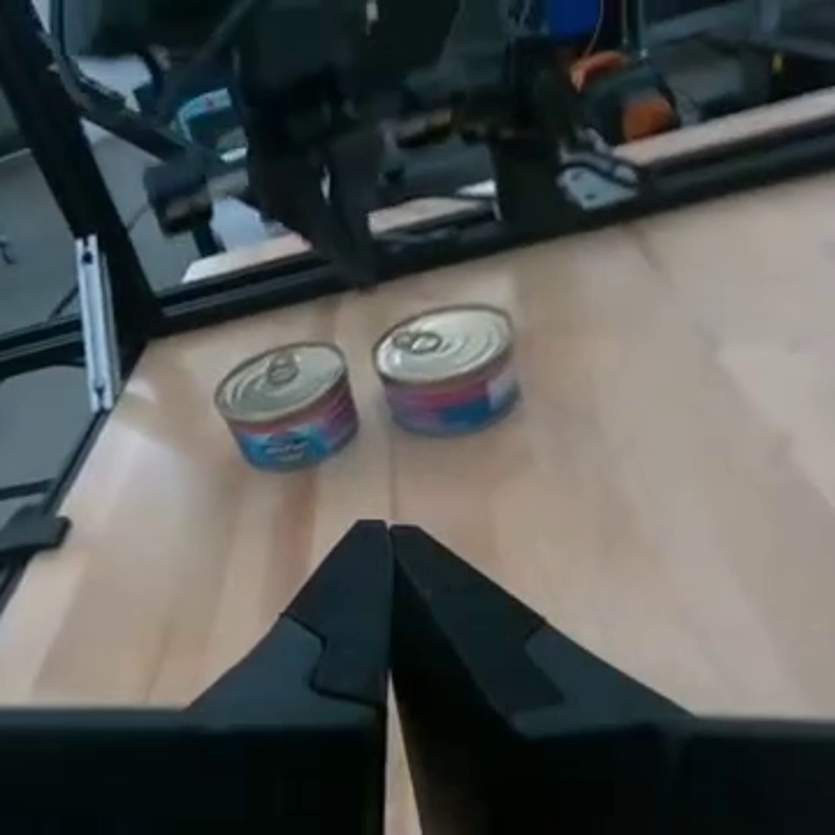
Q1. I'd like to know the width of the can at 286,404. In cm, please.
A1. The width across the can at 286,404 works out to 7.5 cm.

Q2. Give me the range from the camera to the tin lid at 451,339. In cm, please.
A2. The z-distance from the camera to the tin lid at 451,339 is 45.1 cm.

